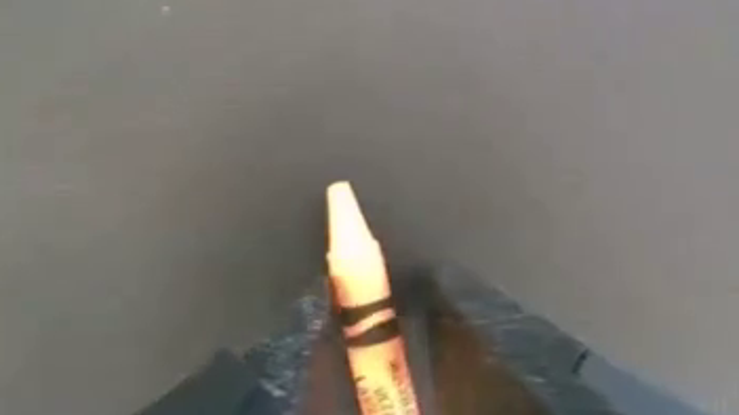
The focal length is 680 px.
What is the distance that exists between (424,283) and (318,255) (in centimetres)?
1.8

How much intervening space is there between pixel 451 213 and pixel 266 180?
0.03 meters

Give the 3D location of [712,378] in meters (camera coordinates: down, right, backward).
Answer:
(0.029, 0.059, -0.126)

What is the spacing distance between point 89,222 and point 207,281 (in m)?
0.02

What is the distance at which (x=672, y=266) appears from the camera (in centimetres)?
12.3

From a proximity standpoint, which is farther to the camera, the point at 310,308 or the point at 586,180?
the point at 586,180

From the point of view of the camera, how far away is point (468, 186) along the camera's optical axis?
4.58 inches

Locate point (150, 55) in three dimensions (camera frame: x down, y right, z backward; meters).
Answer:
(-0.025, -0.036, -0.107)

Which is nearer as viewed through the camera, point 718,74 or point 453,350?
point 453,350

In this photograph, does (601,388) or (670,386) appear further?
(670,386)

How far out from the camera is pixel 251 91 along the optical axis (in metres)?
0.11

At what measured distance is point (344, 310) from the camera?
10.8 centimetres

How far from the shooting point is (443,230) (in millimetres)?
116

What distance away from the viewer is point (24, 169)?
104mm

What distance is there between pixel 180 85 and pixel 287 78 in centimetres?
1.8

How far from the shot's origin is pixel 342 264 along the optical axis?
0.11m

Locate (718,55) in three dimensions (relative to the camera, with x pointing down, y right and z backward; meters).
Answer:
(-0.026, 0.060, -0.122)

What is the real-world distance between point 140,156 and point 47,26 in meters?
0.03

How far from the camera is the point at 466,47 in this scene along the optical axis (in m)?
0.12

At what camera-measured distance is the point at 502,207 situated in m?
0.12
